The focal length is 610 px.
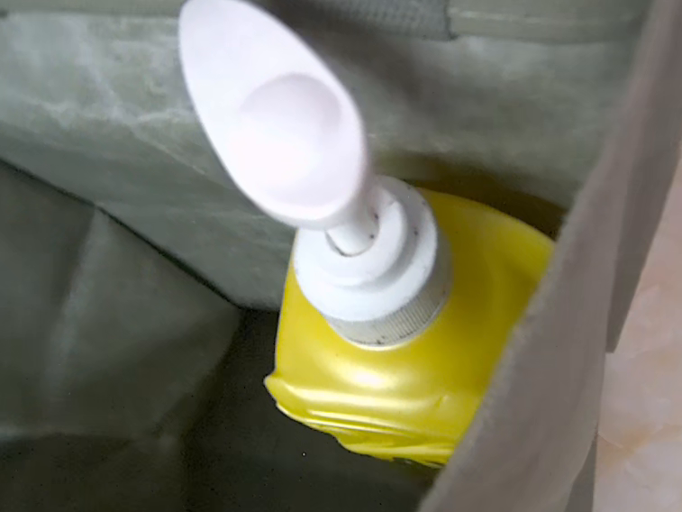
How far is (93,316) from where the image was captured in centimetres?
27.2

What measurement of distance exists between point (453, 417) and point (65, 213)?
17.5 centimetres

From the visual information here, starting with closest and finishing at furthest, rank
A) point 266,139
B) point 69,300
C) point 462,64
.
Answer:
point 266,139 → point 462,64 → point 69,300

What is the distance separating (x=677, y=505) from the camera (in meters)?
0.296

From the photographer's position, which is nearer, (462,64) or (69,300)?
(462,64)

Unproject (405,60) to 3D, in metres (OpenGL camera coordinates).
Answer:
(0.014, 0.037, -0.128)

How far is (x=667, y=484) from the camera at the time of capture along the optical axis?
0.302m

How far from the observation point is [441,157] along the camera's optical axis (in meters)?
0.156

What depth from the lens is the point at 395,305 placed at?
132mm

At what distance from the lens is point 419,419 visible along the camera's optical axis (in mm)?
153

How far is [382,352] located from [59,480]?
7.29 inches

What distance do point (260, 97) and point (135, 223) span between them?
0.183 meters

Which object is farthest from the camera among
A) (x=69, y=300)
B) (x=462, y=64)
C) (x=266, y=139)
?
(x=69, y=300)

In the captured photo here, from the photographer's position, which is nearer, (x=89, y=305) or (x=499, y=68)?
(x=499, y=68)

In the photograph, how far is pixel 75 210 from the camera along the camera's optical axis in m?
0.259

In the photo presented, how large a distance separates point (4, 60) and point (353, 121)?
117 millimetres

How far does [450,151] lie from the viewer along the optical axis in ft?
0.501

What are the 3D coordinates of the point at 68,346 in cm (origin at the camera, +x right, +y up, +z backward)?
(-10.4, -3.5, -26.5)

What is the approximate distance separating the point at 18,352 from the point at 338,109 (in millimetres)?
196

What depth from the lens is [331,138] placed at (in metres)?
0.099

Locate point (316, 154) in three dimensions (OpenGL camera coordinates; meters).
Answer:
(-0.003, 0.015, -0.099)

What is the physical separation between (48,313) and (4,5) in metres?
0.125
